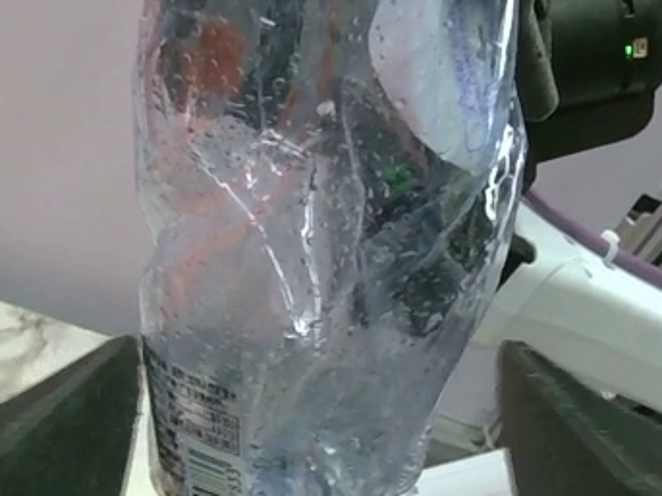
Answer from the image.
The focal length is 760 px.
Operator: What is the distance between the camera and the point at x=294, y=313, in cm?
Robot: 10.4
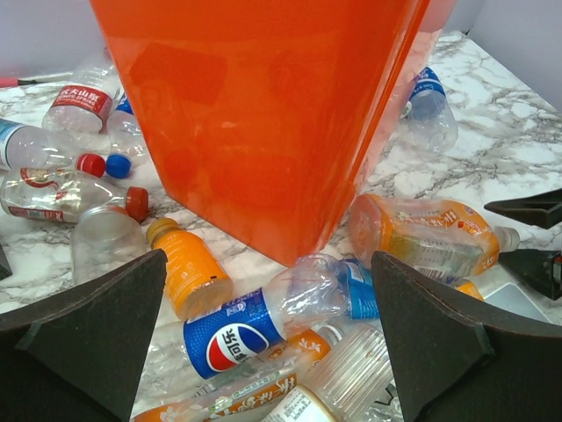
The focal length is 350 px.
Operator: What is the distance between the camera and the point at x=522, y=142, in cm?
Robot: 58.7
